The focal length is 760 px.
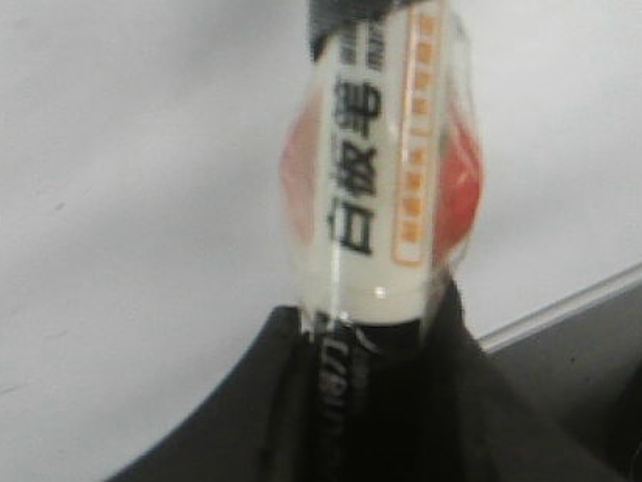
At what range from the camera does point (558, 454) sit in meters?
0.081

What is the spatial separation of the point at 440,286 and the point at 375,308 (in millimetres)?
12

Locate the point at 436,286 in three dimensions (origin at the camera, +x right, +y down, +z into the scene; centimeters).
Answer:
(1.6, 0.6, 10.3)

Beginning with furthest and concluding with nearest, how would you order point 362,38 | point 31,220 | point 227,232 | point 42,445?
point 42,445 → point 227,232 → point 31,220 → point 362,38

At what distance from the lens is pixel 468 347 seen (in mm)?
103

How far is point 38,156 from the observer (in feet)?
0.713

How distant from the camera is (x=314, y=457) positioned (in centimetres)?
10.8

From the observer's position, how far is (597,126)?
10.00 inches

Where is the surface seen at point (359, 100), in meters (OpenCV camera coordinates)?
(0.005, -0.017, 0.091)

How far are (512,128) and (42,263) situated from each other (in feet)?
0.522

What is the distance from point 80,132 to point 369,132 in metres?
0.143

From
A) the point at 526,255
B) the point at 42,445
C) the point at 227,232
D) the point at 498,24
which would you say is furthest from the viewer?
the point at 42,445

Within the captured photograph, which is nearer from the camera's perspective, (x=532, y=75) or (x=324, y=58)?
(x=324, y=58)

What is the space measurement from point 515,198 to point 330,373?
19.2 cm

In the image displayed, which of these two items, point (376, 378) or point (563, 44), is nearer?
point (376, 378)

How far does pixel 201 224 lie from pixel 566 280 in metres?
0.171

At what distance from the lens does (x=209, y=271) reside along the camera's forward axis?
277 millimetres

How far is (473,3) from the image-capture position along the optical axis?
203 mm

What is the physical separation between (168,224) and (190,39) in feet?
0.243

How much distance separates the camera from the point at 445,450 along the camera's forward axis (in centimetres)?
9.2

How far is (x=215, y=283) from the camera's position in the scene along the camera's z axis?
11.16 inches

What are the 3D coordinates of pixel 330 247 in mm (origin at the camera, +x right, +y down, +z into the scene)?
(1, 1, 98)

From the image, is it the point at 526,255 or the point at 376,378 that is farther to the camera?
the point at 526,255
